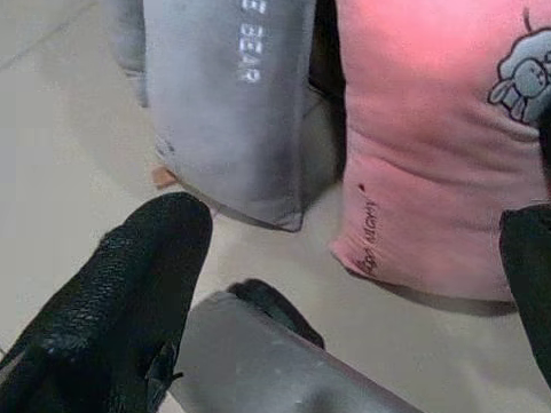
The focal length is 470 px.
From the camera, how far is the spot at column 396, row 215 (cm)? Tell me briefly. Answer: Estimated at 50.3 centimetres.
Depth estimate for the spot at column 446, row 394, please. [cm] Tell me briefly. Answer: Somewhere near 54.9 centimetres.
Who's closer to the camera, the spot at column 95, row 189 or the spot at column 336, row 304? Tell me briefly. Answer: The spot at column 336, row 304, by the look of it.
What is the depth value of the spot at column 133, row 199 (cm)? Tell me briefly. Answer: It's 72.8 centimetres away.
Which is at less depth: the spot at column 233, row 132 or the spot at column 179, row 228? Tell me briefly. Answer: The spot at column 179, row 228 is nearer the lens.
Give an estimate of the distance between the spot at column 446, row 394 and the spot at column 336, row 304. [cm] Tell me briefly. Answer: Estimated: 16.7 centimetres.
